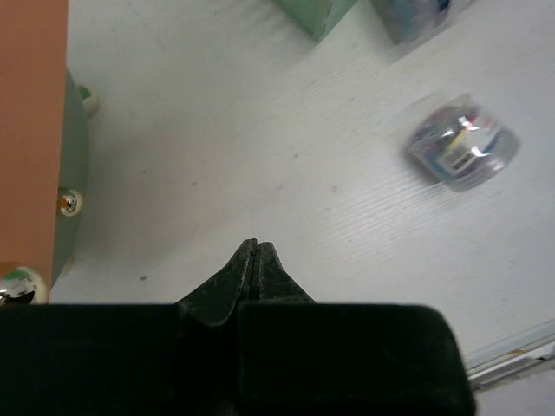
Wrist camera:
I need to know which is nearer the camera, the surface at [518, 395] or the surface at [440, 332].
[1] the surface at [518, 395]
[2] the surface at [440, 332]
2
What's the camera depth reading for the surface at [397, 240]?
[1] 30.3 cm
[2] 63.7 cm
1
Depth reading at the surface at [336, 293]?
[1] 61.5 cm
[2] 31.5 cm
2
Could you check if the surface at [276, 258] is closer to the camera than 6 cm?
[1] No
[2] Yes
1
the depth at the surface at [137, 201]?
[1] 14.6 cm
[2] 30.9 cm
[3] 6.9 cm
2
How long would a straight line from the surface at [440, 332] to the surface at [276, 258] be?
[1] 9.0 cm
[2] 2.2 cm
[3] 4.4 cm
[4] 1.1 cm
1
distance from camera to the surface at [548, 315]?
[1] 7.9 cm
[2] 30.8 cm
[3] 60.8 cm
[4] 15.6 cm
2
